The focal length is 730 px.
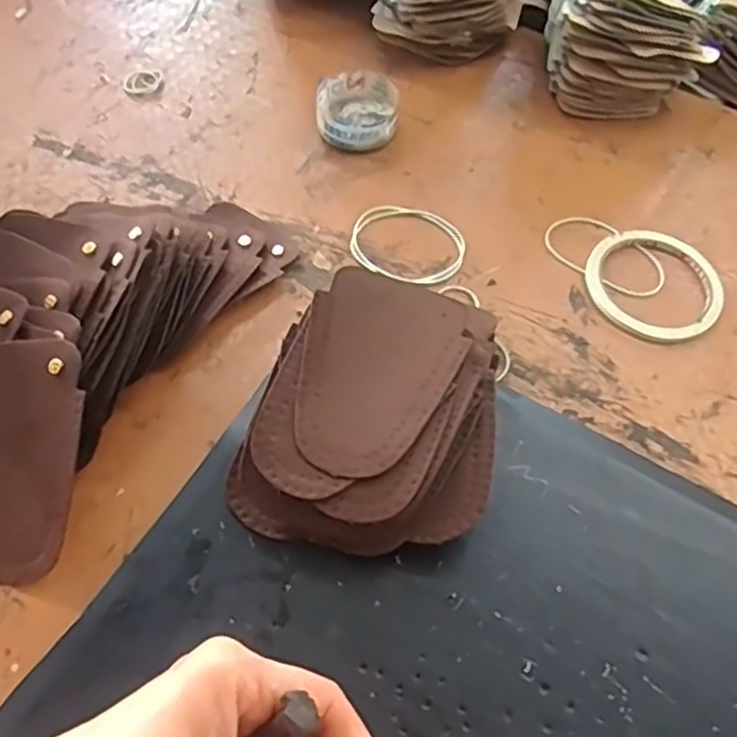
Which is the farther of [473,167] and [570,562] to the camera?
[473,167]

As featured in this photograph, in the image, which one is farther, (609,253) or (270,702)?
(609,253)

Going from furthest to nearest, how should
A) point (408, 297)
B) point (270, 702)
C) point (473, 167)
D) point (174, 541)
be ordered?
point (473, 167), point (408, 297), point (174, 541), point (270, 702)

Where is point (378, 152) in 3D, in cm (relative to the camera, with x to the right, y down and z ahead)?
(0.8, -17.0, 57.8)

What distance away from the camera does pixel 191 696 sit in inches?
10.07

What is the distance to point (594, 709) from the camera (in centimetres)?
35.2

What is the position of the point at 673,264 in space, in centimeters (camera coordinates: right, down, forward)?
(22.0, -7.5, 53.0)

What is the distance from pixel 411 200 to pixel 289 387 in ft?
0.743

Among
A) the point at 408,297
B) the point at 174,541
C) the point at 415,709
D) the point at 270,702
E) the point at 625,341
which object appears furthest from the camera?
the point at 625,341

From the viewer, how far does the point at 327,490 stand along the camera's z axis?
1.220 feet

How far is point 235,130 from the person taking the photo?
0.590m

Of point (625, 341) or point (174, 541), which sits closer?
point (174, 541)

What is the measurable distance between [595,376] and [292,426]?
21.1 centimetres

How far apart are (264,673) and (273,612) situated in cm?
10.2

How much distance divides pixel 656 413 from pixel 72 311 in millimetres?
361

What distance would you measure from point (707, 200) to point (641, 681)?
0.377 meters

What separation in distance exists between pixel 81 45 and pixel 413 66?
28.7 cm

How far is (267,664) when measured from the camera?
0.894 feet

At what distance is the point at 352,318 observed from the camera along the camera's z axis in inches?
16.37

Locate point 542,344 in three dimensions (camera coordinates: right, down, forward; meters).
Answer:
(0.116, -0.016, 0.490)

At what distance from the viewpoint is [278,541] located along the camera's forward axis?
0.389 metres

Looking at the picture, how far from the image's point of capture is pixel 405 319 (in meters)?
0.418

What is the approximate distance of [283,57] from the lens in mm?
644
